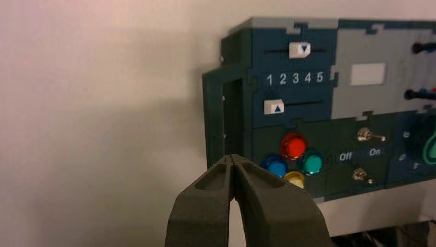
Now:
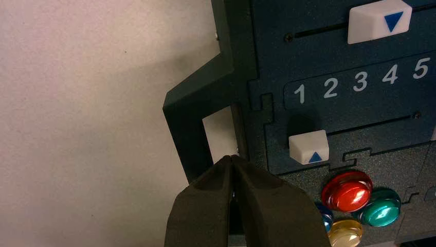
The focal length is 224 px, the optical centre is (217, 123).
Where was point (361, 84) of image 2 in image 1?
[296, 79]
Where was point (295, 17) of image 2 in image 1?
[271, 42]
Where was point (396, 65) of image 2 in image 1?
[309, 72]
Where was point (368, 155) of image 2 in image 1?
[303, 122]
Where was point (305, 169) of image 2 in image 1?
[271, 123]
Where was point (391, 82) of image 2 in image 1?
[308, 81]
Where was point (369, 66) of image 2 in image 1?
[299, 71]
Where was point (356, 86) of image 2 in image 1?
[294, 80]
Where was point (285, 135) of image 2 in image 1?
[262, 100]
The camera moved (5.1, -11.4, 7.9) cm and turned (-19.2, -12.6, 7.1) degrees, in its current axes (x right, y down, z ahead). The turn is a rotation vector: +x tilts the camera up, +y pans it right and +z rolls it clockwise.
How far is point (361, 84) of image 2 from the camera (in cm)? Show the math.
Match in image 1: (296, 79)
Lens distortion: small
Without the rotation = (296, 79) rotated by (19.2, 12.6, -7.1) degrees = (362, -36)
Parallax in y = -36 - 84 = -120 px
Pixels from centre = -36 - 123 = -159 px
Depth = (focal length × move down - pixels from centre × move ahead) / parallax = (224 × (-11.4) - (-159) × 7.9) / (-120) = (-2553.6 - (-1256.1)) / (-120) = -1297.5 / (-120) = 10.8 cm
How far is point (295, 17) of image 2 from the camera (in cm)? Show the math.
Match in image 1: (271, 42)
Lens distortion: small
Without the rotation = (271, 42) rotated by (19.2, 12.6, -7.1) degrees = (327, -85)
Parallax in y = -85 - 17 = -102 px
Pixels from centre = -85 - 123 = -208 px
Depth = (focal length × move down - pixels from centre × move ahead) / parallax = (224 × (-11.4) - (-208) × 7.9) / (-102) = (-2553.6 - (-1643.2)) / (-102) = -910.4 / (-102) = 8.9 cm
